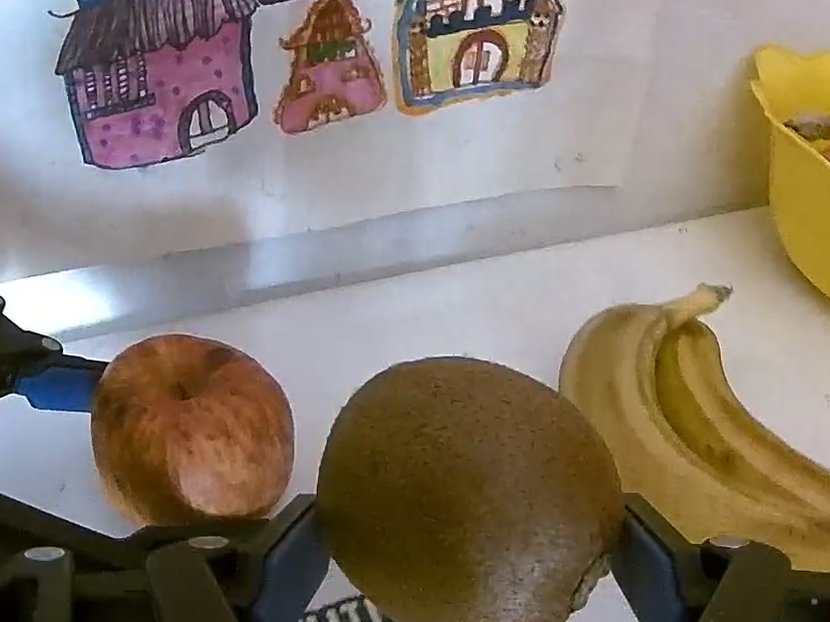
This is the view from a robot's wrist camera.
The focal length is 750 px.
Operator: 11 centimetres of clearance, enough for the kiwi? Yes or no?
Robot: yes
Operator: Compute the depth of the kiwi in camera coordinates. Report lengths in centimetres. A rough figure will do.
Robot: 11 centimetres
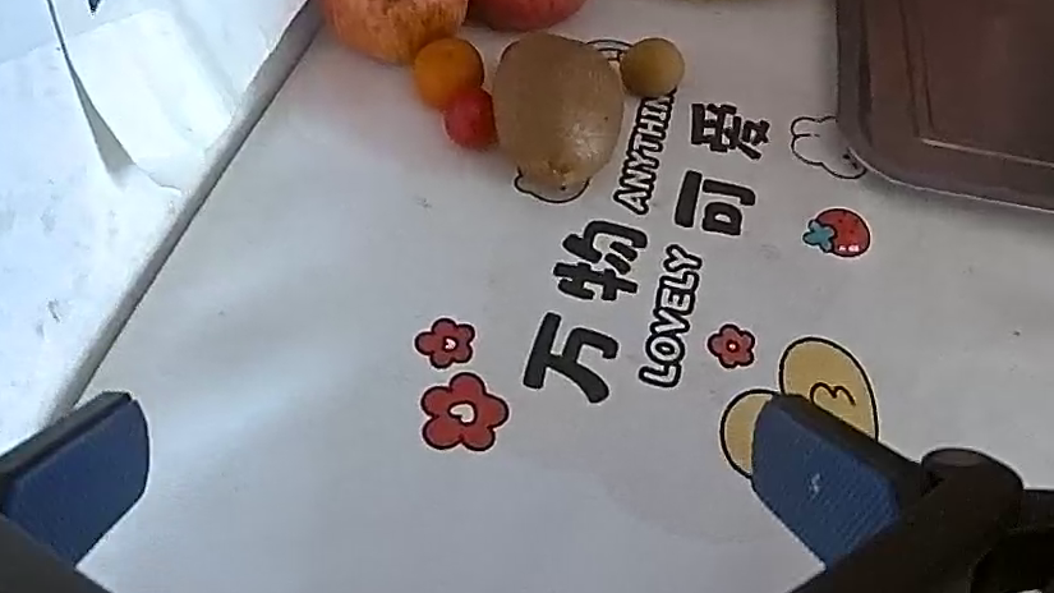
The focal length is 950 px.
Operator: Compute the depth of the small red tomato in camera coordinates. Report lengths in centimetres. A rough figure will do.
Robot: 41 centimetres
